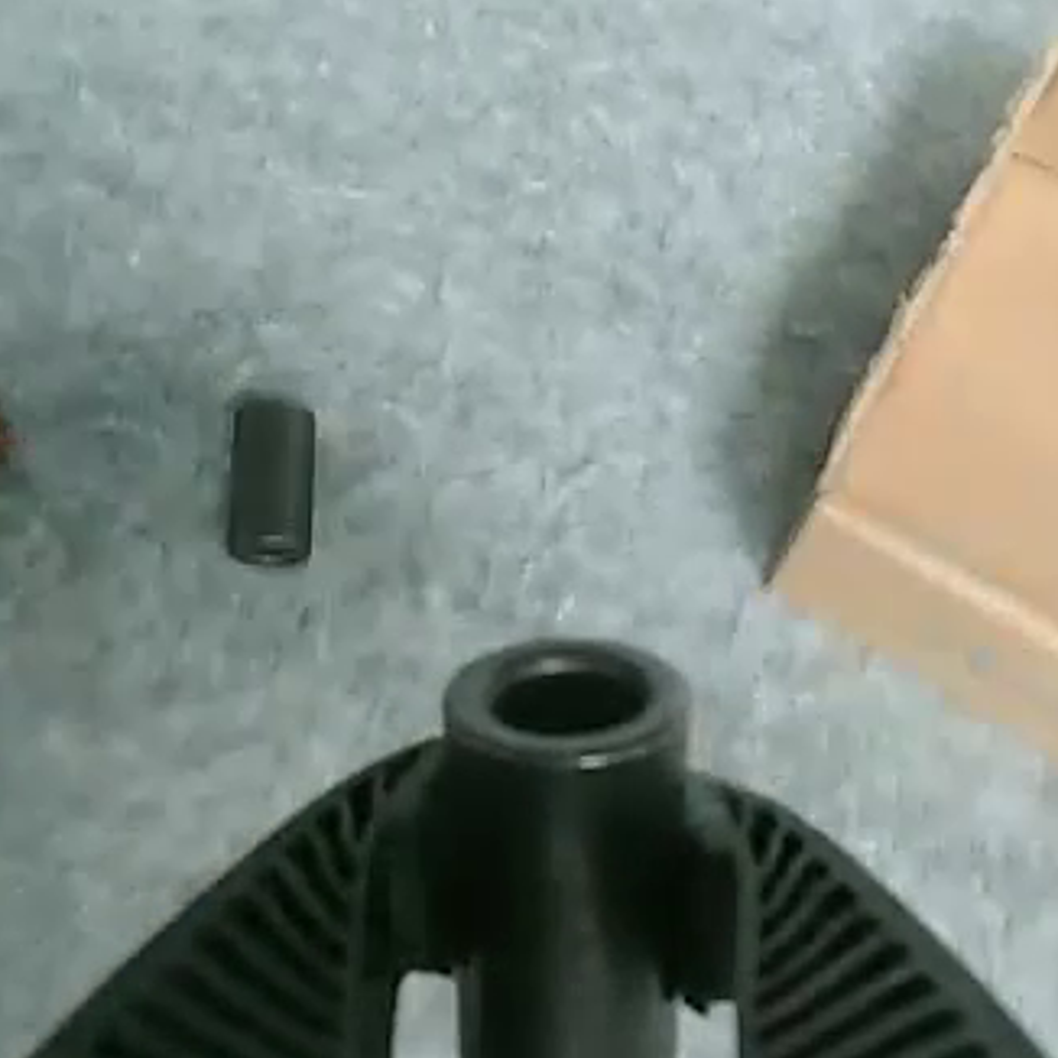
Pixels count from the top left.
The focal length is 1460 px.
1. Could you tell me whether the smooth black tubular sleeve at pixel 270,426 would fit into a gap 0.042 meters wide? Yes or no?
Yes.
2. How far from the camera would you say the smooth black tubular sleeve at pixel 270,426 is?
About 12.7 inches.
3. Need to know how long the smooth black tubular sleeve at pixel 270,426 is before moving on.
About 1.5 inches.
